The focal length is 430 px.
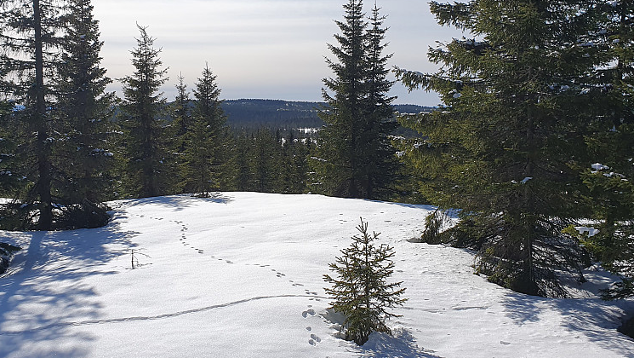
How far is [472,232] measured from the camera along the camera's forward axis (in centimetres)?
1019

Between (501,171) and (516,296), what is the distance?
2.64m

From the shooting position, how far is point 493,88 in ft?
30.3

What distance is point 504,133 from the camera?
369 inches

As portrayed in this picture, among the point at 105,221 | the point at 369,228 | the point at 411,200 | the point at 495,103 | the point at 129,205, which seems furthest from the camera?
the point at 411,200

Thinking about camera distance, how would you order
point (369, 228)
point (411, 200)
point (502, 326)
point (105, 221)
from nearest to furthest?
point (502, 326), point (369, 228), point (105, 221), point (411, 200)

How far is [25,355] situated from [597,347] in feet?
26.3

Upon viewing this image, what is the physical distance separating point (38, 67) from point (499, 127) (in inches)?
617

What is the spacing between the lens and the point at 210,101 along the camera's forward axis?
34.2 m

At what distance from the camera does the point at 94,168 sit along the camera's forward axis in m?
18.9

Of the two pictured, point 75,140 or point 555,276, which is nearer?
point 555,276

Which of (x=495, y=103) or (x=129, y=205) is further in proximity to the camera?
(x=129, y=205)

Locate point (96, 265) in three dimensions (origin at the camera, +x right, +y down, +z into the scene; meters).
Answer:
(-5.39, 2.11, 10.36)

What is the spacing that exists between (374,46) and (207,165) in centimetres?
1149

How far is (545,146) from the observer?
8787 millimetres

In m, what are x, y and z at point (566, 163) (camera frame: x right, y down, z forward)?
(4.95, -0.31, 8.67)

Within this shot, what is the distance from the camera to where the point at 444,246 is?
12.1 metres

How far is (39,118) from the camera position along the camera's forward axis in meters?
14.9

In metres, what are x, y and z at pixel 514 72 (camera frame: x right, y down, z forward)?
(4.14, -2.25, 9.11)

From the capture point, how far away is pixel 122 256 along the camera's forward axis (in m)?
11.4

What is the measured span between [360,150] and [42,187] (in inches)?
572

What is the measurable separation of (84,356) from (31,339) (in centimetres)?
103

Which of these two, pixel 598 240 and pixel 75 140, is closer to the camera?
pixel 598 240
